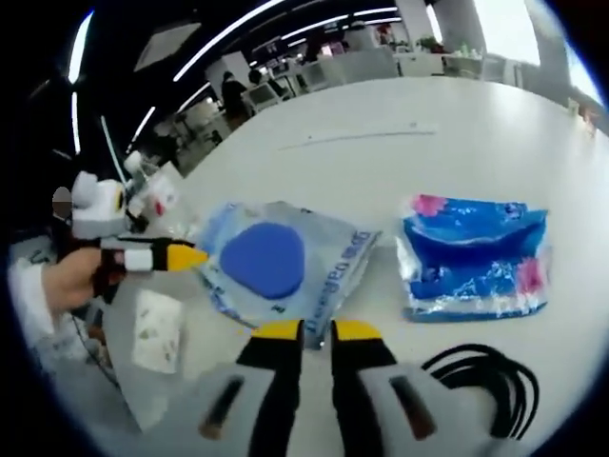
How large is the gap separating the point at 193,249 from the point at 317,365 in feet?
0.588

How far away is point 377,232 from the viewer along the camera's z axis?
0.152 meters

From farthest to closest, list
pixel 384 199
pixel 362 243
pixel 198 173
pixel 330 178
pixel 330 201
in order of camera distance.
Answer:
pixel 198 173 → pixel 330 178 → pixel 330 201 → pixel 384 199 → pixel 362 243

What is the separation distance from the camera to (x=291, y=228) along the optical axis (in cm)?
19.8

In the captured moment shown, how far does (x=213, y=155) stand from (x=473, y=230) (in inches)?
30.02

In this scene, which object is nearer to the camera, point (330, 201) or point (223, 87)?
point (330, 201)

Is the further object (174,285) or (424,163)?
(174,285)

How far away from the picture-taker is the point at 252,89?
217.5 cm

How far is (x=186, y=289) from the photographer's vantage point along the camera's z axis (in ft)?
0.717

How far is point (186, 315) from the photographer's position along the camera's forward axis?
190mm

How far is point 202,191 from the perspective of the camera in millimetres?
420

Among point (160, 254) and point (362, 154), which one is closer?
point (160, 254)

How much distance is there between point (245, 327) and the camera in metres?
0.158

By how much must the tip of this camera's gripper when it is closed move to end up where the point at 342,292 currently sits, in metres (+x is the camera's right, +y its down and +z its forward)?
(0.008, -0.014, 0.002)

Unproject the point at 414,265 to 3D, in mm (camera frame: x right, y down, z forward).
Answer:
(68, 23, 121)

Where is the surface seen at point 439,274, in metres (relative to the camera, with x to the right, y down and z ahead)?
(0.090, 0.031, 0.119)

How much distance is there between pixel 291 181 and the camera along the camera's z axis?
282mm

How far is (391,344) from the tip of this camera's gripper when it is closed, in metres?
0.049

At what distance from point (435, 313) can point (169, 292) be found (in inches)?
12.57

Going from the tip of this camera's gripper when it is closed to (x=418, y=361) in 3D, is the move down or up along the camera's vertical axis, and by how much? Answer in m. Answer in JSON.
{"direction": "down", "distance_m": 0.029}

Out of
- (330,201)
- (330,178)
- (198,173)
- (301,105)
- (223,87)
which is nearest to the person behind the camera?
(330,201)

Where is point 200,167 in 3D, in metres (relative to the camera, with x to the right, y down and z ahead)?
(-0.408, -0.233, 0.613)

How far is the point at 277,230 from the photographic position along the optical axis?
0.203 meters

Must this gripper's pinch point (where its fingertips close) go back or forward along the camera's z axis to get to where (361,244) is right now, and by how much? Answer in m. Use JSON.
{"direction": "forward", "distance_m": 0.024}

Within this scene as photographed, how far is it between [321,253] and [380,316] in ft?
0.237

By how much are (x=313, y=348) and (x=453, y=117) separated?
1.368 ft

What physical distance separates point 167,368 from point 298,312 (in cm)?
15.4
